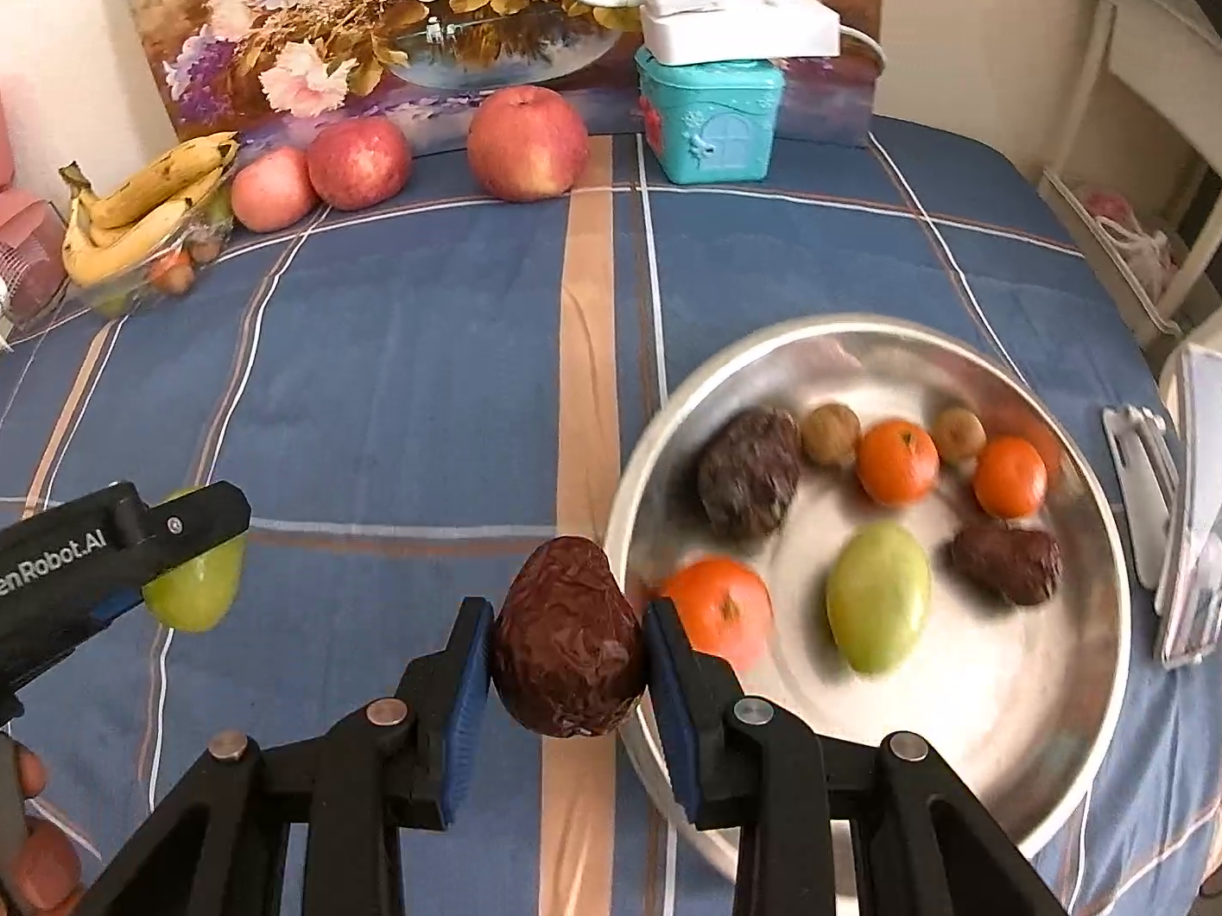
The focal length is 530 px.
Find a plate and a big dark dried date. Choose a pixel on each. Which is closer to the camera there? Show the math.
Plate: pixel (984, 688), depth: about 15.0 cm
Big dark dried date: pixel (566, 657), depth: about 9.9 cm
Comparison: 9.9 < 15.0
Closer to the camera: big dark dried date
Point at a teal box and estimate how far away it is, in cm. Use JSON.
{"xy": [711, 115], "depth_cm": 24.8}
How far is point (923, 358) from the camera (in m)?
0.191
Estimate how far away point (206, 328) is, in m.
0.297
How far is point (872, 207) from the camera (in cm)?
27.2
